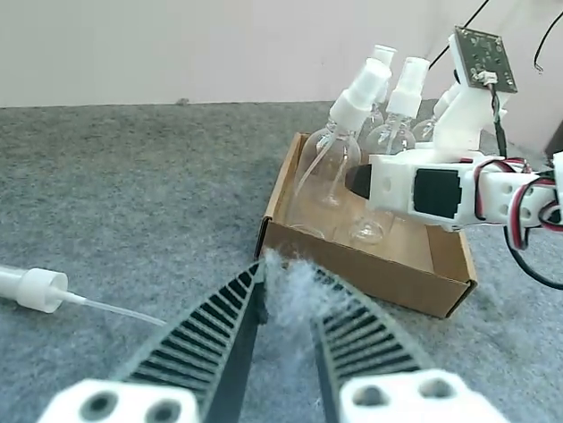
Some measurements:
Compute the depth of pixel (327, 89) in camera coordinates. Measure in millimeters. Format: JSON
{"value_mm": 584}

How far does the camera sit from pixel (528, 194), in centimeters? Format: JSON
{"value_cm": 19.9}

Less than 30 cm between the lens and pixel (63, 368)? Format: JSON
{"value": true}

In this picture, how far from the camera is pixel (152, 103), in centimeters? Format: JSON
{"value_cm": 46.5}

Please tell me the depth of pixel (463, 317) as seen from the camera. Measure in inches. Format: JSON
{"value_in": 12.1}

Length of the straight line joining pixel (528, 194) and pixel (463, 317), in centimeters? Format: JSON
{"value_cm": 13.9}

